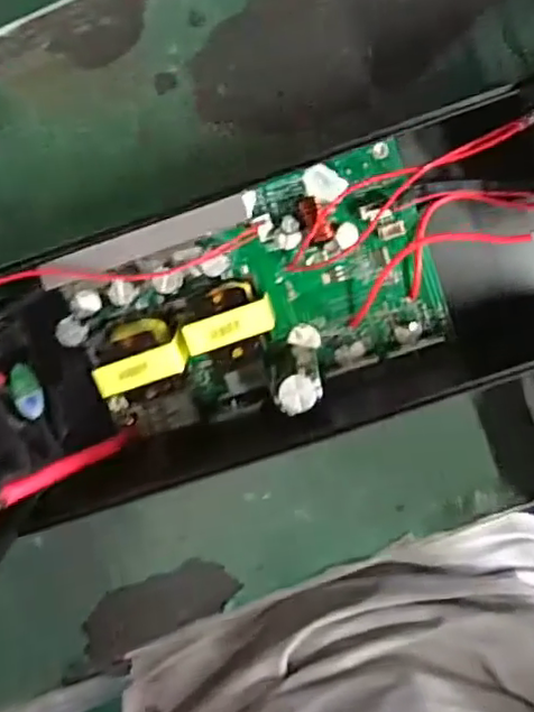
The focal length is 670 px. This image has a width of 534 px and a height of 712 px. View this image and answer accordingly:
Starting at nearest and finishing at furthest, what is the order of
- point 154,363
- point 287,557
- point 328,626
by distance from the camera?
point 154,363 < point 287,557 < point 328,626

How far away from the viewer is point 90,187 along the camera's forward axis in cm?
28.8

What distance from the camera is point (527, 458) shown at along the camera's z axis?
1.010ft

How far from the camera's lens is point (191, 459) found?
29.7 centimetres

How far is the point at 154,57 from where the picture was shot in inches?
10.57

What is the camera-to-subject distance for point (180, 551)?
1.071 ft

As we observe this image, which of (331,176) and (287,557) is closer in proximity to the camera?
(331,176)

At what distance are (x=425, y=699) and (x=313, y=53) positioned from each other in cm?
34.0

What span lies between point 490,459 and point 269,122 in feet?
0.595

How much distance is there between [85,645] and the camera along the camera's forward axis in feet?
1.090

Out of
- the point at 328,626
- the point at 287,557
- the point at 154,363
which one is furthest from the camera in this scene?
the point at 328,626

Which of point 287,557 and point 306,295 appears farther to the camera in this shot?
point 287,557

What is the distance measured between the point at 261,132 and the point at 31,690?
0.293 meters

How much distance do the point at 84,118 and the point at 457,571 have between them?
13.91 inches

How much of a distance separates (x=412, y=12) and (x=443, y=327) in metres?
0.132

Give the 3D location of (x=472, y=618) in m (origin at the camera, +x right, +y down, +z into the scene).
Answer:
(0.127, 0.160, 0.430)

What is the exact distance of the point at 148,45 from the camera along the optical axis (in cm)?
26.7

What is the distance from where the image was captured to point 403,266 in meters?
0.278

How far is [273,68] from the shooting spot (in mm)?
269

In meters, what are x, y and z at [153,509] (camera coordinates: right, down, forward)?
(-0.054, 0.072, 0.326)

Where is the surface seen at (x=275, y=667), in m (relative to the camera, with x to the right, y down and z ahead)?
(0.005, 0.184, 0.420)

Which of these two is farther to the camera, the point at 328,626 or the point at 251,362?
the point at 328,626

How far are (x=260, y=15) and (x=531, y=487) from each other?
0.783 feet
